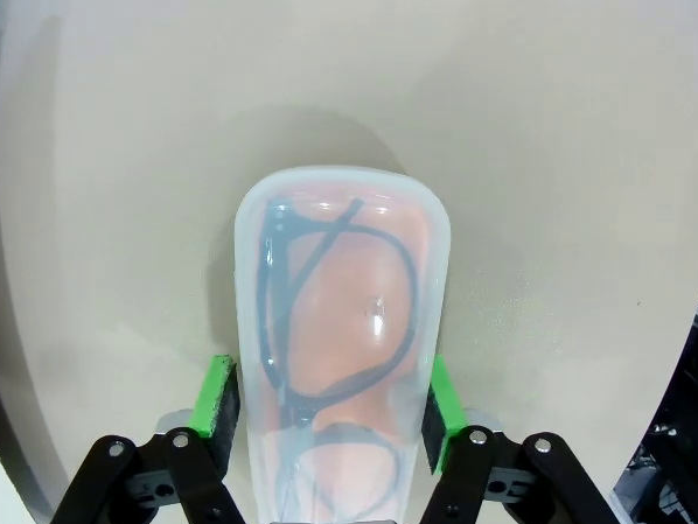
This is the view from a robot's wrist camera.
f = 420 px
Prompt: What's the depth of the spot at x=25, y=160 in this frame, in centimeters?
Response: About 12.8 cm

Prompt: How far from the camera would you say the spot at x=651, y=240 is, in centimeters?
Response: About 13.9 cm

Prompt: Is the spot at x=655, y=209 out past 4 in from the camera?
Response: Yes

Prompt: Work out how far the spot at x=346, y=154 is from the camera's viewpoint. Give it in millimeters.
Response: About 130 mm

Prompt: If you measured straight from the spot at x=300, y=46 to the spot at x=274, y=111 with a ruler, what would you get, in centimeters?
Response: About 2.3 cm

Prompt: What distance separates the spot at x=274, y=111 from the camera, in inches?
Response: About 5.0 in

